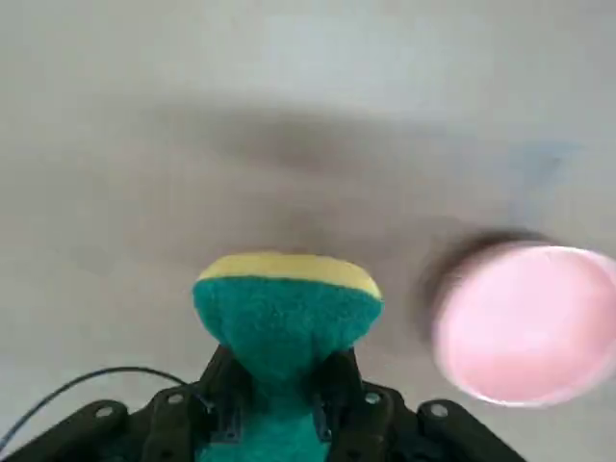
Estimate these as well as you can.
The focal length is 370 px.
### Looking at this photo, what's the depth of the sponge at (287, 306)?
[a] 12.0 cm
[b] 46.8 cm
[c] 23.7 cm
[d] 92.4 cm
[a]

### How far back from the lens is the point at (7, 290)?
[a] 6.2 cm
[b] 18.4 cm
[c] 10.7 cm
[d] 31.8 cm
[d]

### How far apart are the sponge at (287, 306) and the point at (589, 444) in real space, point to point?
[a] 21.2 cm
[b] 42.5 cm
[c] 30.0 cm
[d] 60.3 cm
[b]

### Quick one: depth of the point at (589, 444)?
[a] 79.2 cm
[b] 37.2 cm
[b]

### From where this photo was taken, how far away is the point at (474, 248)?
[a] 29.8 cm
[b] 50.2 cm
[c] 10.5 cm
[d] 17.7 cm
[a]

### camera-to-point at (580, 239) minus camera-to-point at (507, 66)?
[a] 4.4 cm
[b] 6.9 cm
[c] 1.8 cm
[d] 2.8 cm
[a]

### camera to the point at (90, 291) distance pls
[a] 48.9 cm
[b] 75.4 cm
[c] 31.7 cm
[c]

### how far away is the point at (78, 175) from the camera in this shot
[a] 11.3 cm
[b] 44.5 cm
[c] 28.2 cm
[d] 17.8 cm
[c]

